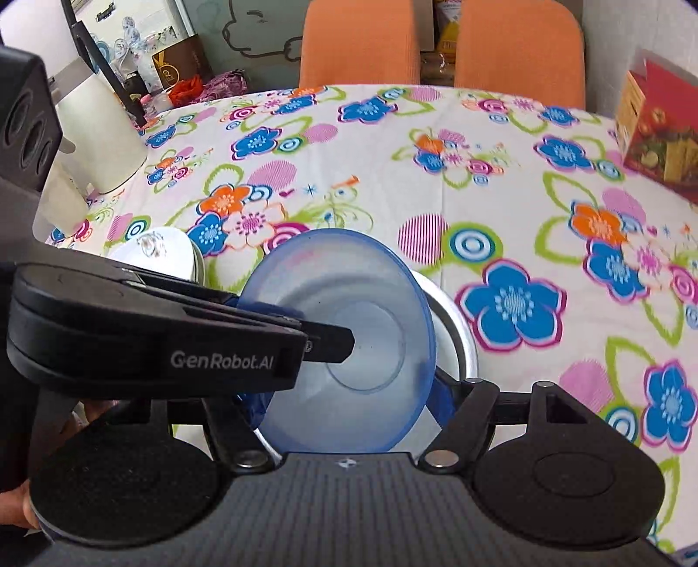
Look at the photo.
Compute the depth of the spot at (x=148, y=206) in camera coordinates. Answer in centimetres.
It's roughly 39.0 cm from the lens.

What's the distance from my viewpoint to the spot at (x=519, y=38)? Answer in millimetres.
I'd estimate 576 mm.

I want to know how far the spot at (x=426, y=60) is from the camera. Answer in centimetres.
Looks like 91.2 cm.

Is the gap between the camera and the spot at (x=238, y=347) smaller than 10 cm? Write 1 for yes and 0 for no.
1

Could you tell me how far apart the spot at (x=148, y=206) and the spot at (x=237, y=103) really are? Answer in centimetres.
Roughly 27.8 cm.

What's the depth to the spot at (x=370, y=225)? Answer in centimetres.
Approximately 29.4 cm.

